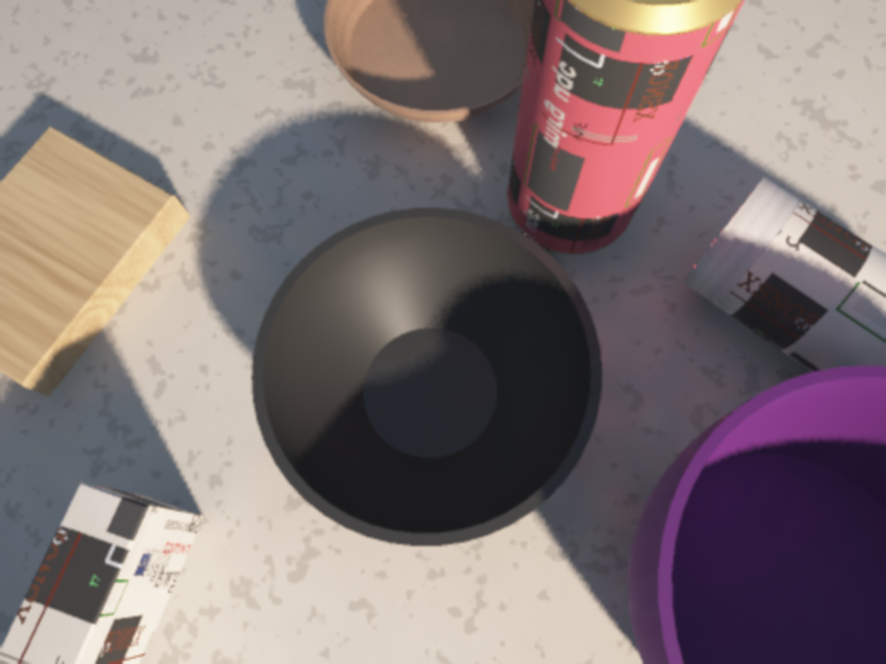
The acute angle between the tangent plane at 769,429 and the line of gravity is 12 degrees.
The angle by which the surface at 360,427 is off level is 42 degrees.
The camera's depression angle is 72 degrees.
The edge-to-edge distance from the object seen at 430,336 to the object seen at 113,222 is 0.073 m.
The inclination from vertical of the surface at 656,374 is 90 degrees.
